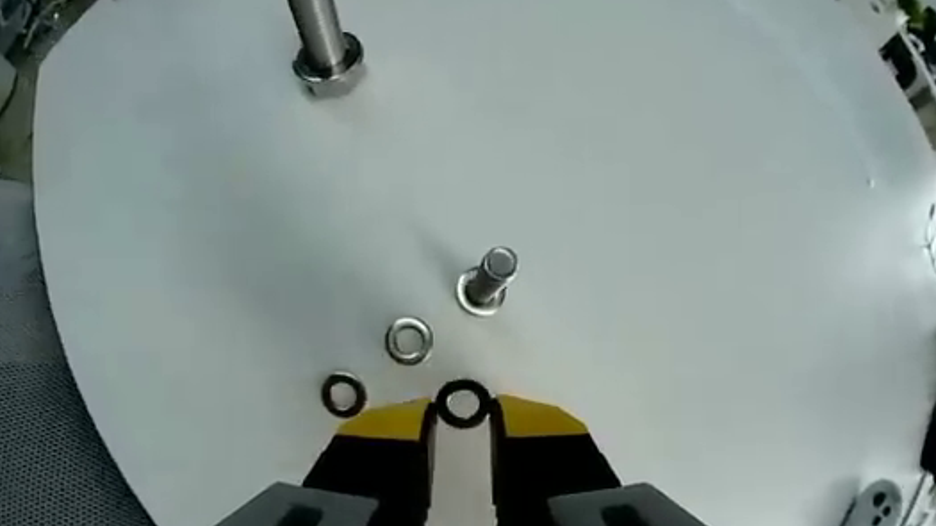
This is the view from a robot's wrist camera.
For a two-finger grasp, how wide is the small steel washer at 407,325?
1.9 centimetres
